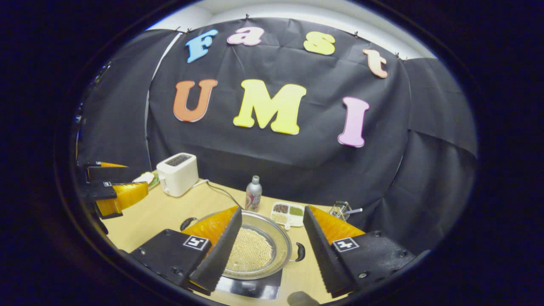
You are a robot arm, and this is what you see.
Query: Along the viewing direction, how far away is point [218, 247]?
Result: 0.067m
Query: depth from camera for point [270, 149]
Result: 0.758m
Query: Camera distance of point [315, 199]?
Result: 0.809m
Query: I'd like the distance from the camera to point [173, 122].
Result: 0.738m
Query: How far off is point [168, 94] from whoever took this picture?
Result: 0.672m
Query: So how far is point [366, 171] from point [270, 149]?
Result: 0.607m
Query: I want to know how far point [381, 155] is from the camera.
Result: 0.669m
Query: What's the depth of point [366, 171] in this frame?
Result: 0.709m
